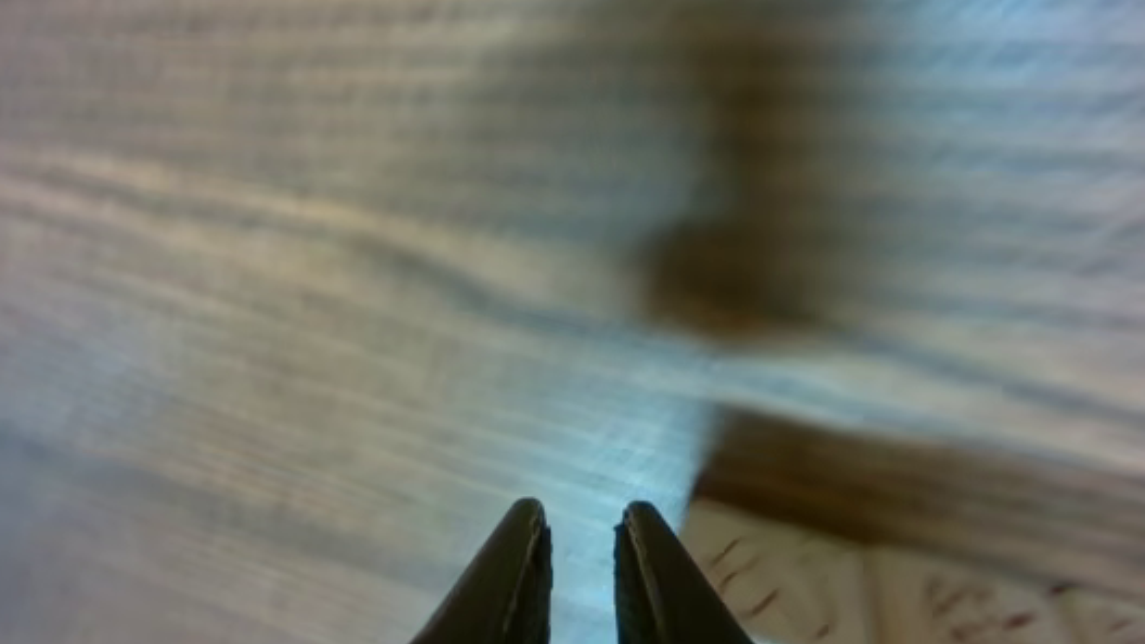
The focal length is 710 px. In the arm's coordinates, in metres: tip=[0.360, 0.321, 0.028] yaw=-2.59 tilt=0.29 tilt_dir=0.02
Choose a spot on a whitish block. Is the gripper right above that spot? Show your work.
Whitish block: at (968, 621)
Spot straight below the gripper: (626, 424)
Gap right in the image ≈ 0.056 m
Gap up in the image ≈ -0.020 m
Image right, in the arm's axes = (cos(yaw), sin(yaw)) = (cos(-2.59), sin(-2.59)) = (-0.852, -0.524)
Image up, in the arm's axes = (-sin(yaw), cos(yaw)) = (0.524, -0.852)
Move = gap right × image right + gap up × image up = 0.056 × (-0.852, -0.524) + (-0.020) × (0.524, -0.852) = (-0.058, -0.012) m
Target = tip + move = (0.360, 0.321) + (-0.058, -0.012) = (0.302, 0.309) m
Length of the move = √((-0.058)² + (-0.012)²) = 0.059 m
Lined up (within 0.02 m)? 0.059 ≥ 0.02, so no
